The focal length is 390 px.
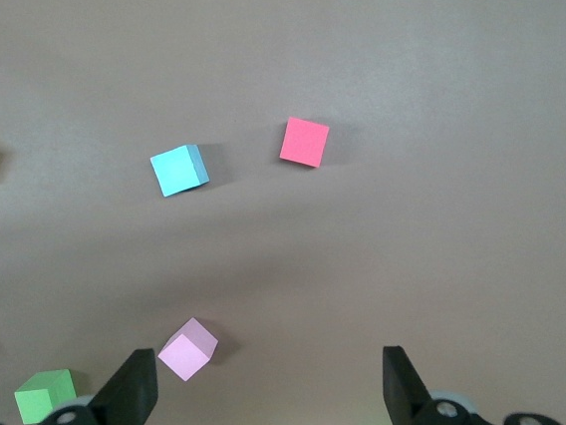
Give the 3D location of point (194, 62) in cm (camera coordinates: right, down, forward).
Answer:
(-13.7, -23.3, 60.1)

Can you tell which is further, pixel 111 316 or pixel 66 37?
pixel 111 316

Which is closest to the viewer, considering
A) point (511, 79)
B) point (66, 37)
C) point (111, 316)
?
point (511, 79)

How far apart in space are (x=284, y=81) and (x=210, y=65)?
0.384 feet

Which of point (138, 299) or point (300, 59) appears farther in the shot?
point (138, 299)

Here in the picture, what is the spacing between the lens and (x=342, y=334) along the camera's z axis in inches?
25.96

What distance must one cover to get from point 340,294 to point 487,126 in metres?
0.356

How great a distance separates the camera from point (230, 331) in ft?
2.208

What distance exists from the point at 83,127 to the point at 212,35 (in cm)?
25.6

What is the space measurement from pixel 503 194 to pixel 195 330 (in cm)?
54.7

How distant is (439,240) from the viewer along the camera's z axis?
2.030 feet

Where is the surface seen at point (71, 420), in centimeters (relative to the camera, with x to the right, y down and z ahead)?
(-5.6, 5.5, 10.4)

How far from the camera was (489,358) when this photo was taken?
64.7 cm

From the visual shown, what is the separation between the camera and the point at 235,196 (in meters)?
0.633

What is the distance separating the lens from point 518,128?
1.900 feet

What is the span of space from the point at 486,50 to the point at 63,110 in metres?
0.667

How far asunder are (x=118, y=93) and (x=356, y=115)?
37.8cm

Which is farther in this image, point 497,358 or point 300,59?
point 497,358

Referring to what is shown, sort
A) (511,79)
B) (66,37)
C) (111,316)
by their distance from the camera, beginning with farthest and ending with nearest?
(111,316), (66,37), (511,79)

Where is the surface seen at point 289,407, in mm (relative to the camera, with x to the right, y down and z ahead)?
(12, 351, 692)

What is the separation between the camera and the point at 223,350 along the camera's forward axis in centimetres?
68.1

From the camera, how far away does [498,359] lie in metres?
0.646

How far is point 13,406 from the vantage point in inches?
28.72
